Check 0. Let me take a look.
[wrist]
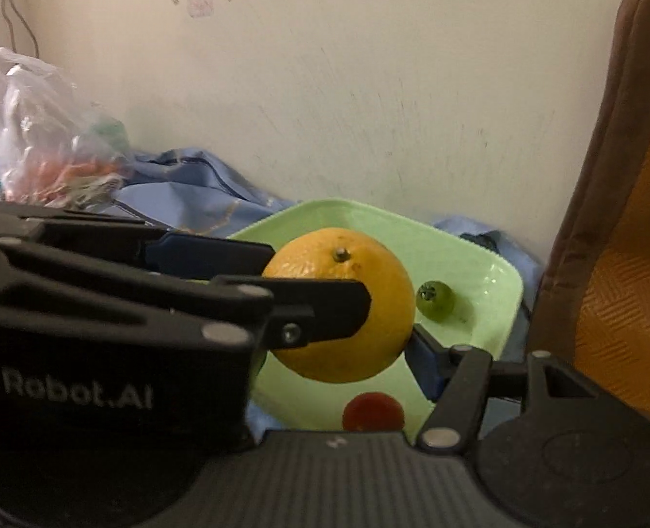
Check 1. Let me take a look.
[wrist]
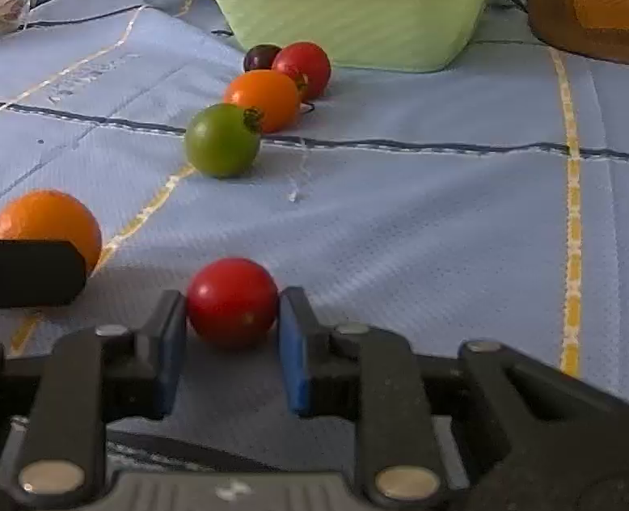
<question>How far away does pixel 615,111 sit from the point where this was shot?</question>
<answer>27.2cm.</answer>
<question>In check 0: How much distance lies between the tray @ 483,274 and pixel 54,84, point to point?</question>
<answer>47.0cm.</answer>
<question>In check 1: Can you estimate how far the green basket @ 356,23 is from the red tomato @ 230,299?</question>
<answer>21.9cm.</answer>
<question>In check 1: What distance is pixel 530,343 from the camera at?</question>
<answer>16.3cm.</answer>
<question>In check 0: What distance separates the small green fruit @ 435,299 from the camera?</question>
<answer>23.1cm.</answer>
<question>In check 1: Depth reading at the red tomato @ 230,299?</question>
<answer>14.3cm.</answer>
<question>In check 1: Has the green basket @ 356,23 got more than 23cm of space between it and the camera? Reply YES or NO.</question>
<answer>YES.</answer>
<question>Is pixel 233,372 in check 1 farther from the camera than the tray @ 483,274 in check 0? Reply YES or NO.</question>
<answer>NO.</answer>
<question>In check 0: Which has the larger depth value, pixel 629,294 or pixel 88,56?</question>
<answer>Pixel 88,56.</answer>
